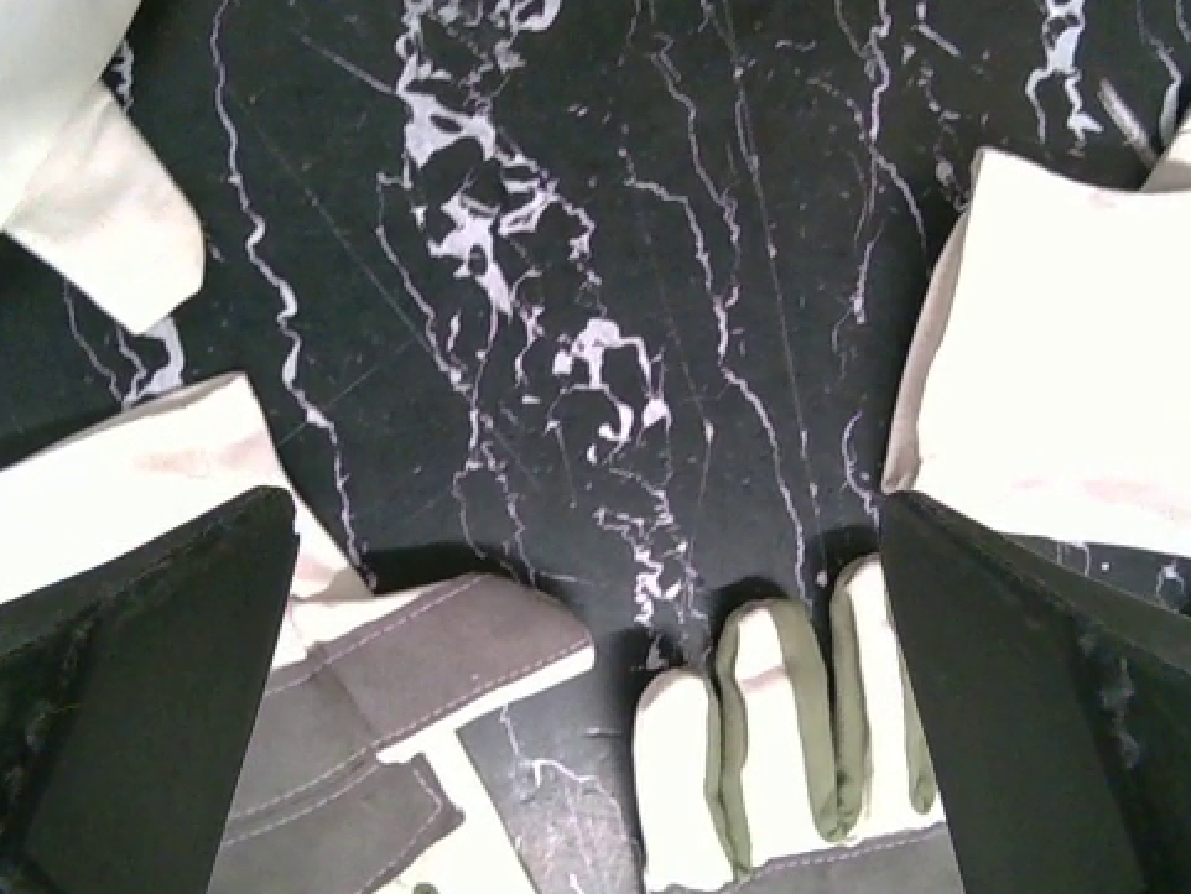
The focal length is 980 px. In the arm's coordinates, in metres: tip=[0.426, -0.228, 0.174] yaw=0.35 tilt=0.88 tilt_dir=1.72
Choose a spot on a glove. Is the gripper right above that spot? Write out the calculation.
Glove: at (793, 820)
Where the gripper would land: (471, 443)
Gap right in the image: about 0.106 m
Gap up in the image: about -0.127 m
Image right, in the arm's axes = (cos(yaw), sin(yaw)) = (cos(0.35), sin(0.35)) = (0.939, 0.343)
Image up, in the arm's axes = (-sin(yaw), cos(yaw)) = (-0.343, 0.939)
Move = gap right * image right + gap up * image up = 0.106 * (0.939, 0.343) + (-0.127) * (-0.343, 0.939) = (0.143, -0.083) m
Goal = tip + move = (0.426, -0.228) + (0.143, -0.083) = (0.569, -0.311) m
Length of the move = sqrt(0.143^2 + (-0.083)^2) = 0.165 m
Lined up (within 0.02 m)? 0.165 >= 0.02, so no
